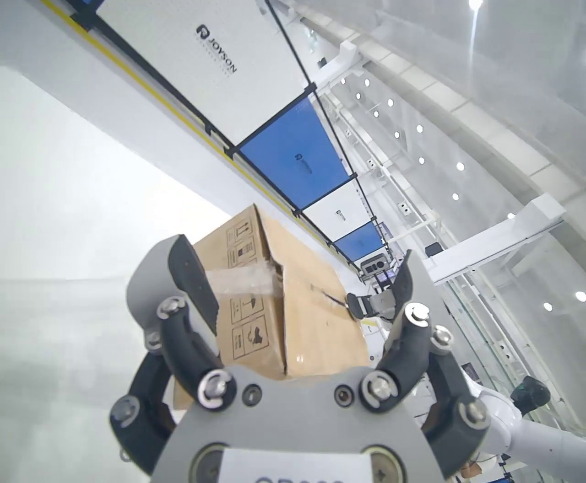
In this image, which is closer: the spot at pixel (99, 100) or the box at pixel (274, 315)? Answer in JSON.
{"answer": "box at pixel (274, 315)"}
Could you work out the distance between the box at pixel (274, 315) and the spot at pixel (163, 38)? [metres] Answer in JSON.
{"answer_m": 2.31}
How far off is the spot at pixel (532, 152) from the spot at pixel (495, 375)? [metres] Answer in JSON.
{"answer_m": 5.40}
As seen in the photo, which lies farther from the camera: the spot at pixel (363, 161) or the spot at pixel (532, 152)? Answer in JSON.
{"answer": "spot at pixel (363, 161)"}
